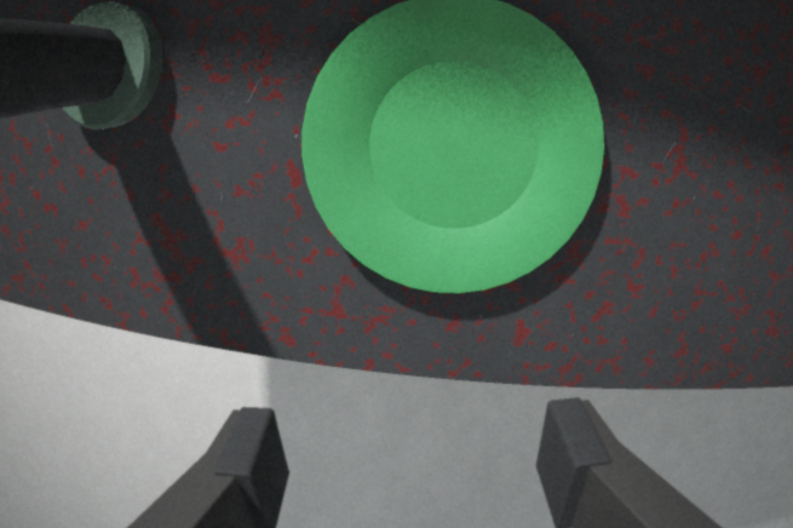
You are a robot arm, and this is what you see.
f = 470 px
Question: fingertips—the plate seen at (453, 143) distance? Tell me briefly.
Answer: Close to 21.0 centimeters.

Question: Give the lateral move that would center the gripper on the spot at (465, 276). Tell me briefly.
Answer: 3.9 centimeters to the right, approximately.

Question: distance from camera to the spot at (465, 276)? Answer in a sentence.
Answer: It's 30.4 centimeters away.

